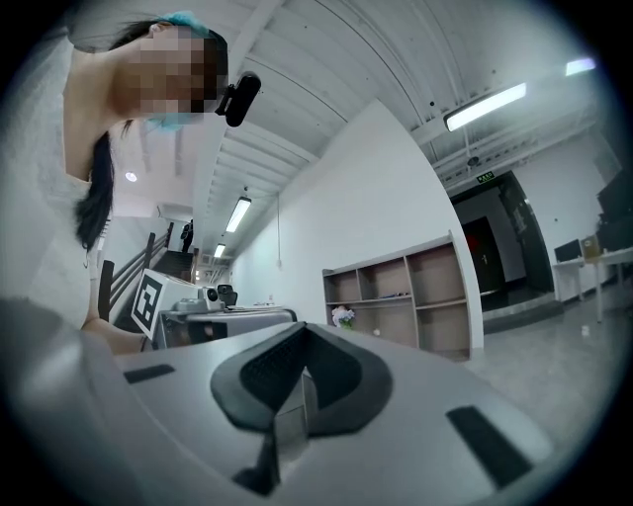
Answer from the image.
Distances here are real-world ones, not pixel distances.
1. Straight-line distance, pixel (310,114) to pixel (334,282)?
I'd say 5.9 ft.
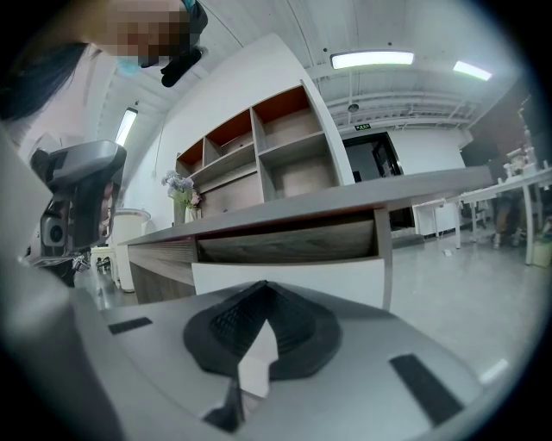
2. Straight-line distance, pixel (172,254) to pixel (218,139)?
I'd say 2.4 ft.
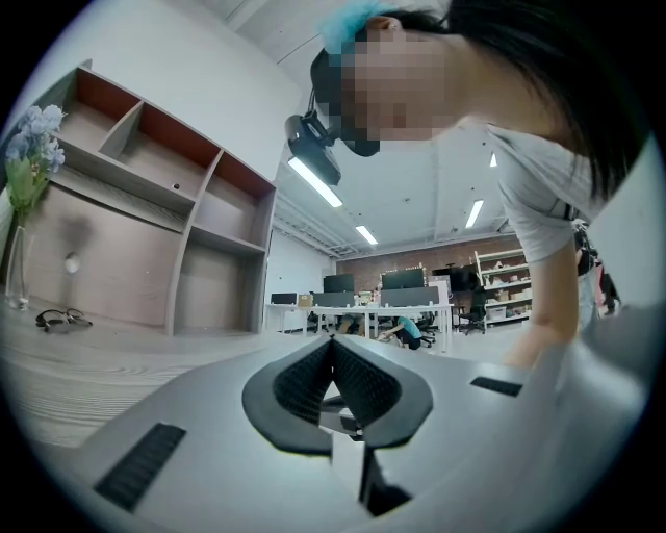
3. Straight-line distance, pixel (440,329) to pixel (281,205)?
I'd say 15.9 ft.
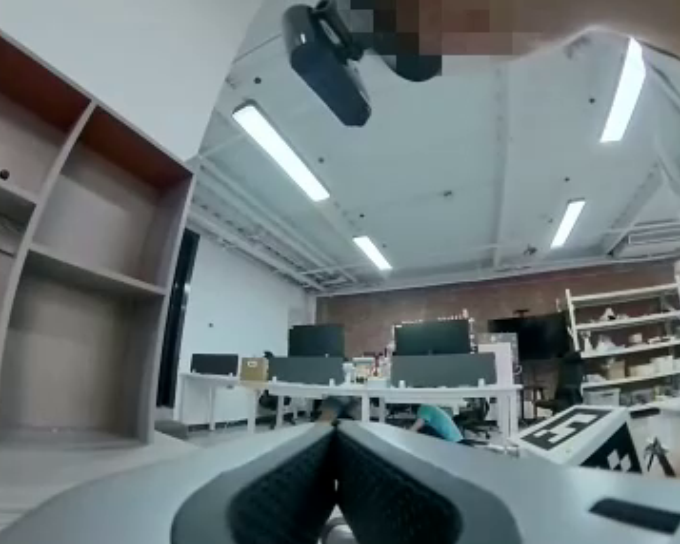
4. Straight-line distance, pixel (216,495) to pixel (88,194)?
I'd say 2.2 ft.
